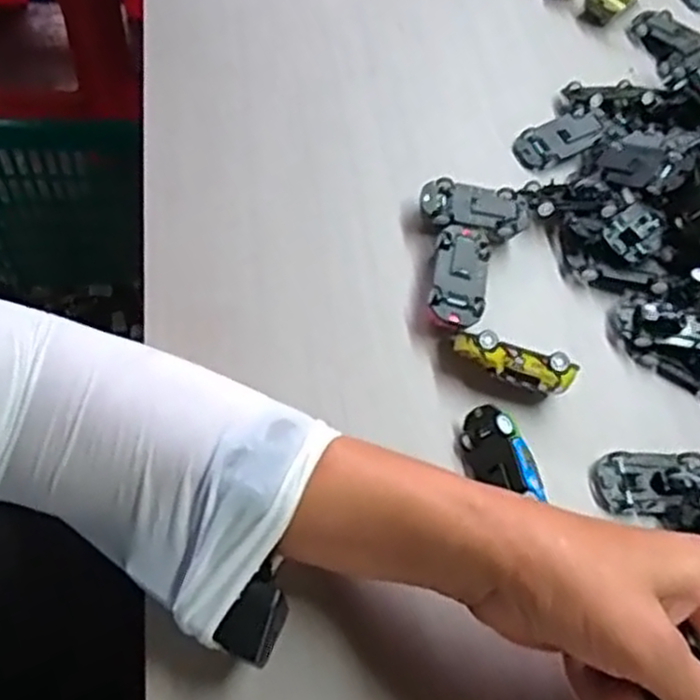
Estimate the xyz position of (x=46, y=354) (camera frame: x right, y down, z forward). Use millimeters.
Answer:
(-131, 2, 303)

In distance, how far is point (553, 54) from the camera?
1.744 feet

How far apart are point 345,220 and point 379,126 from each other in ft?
0.256

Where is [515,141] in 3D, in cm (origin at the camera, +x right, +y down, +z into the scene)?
(10.7, -13.8, 48.4)

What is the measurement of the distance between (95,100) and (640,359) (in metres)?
0.958

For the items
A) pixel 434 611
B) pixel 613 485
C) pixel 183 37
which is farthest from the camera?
pixel 183 37

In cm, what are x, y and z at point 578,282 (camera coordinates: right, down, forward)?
(13.4, -4.2, 45.3)

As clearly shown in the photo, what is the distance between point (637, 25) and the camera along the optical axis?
1.794 ft

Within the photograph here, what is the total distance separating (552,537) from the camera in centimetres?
28.9

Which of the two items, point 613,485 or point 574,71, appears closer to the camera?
point 613,485

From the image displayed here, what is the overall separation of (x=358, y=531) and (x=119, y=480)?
0.330ft

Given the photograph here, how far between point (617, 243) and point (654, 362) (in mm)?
70

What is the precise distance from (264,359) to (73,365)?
0.111m

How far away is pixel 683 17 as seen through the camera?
561 millimetres

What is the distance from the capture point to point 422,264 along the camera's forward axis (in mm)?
439

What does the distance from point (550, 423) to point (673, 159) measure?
0.585ft

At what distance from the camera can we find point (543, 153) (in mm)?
482

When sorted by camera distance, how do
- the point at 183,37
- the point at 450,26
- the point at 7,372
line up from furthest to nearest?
the point at 450,26
the point at 183,37
the point at 7,372

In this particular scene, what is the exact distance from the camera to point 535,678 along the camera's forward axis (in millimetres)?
362

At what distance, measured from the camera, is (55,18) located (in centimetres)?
136.8

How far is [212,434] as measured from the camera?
306 millimetres

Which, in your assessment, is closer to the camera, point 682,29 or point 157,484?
point 157,484

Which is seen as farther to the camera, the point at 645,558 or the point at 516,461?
the point at 516,461
